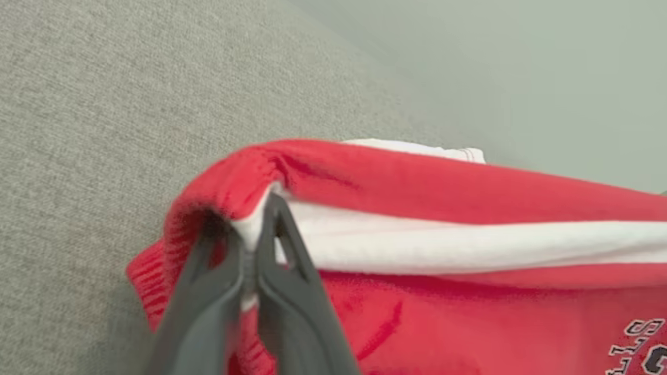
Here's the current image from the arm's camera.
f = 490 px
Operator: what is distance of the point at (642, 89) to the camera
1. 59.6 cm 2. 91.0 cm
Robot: 2
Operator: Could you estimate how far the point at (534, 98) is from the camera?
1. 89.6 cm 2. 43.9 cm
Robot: 1
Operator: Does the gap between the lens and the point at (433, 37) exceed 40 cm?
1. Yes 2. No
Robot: 1
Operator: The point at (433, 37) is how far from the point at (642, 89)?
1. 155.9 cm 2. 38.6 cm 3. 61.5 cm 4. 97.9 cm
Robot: 2
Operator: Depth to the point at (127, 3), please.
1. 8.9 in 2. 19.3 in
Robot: 1
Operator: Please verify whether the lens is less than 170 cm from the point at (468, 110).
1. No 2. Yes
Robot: 2
